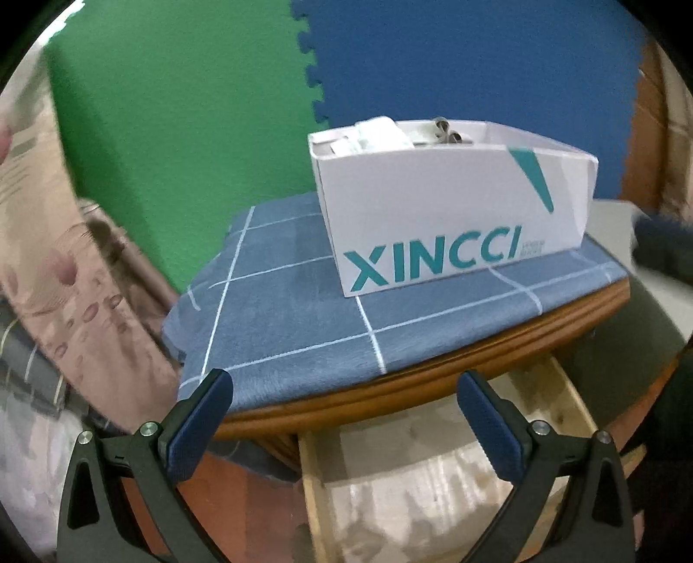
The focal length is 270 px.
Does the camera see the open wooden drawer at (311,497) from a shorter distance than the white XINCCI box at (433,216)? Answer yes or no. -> No
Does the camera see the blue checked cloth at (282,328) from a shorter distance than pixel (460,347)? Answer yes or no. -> No
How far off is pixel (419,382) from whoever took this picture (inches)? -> 6.6 in
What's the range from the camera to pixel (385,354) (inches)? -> 6.3 in
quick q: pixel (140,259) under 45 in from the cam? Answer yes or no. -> Yes
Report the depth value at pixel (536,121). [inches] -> 16.2 in
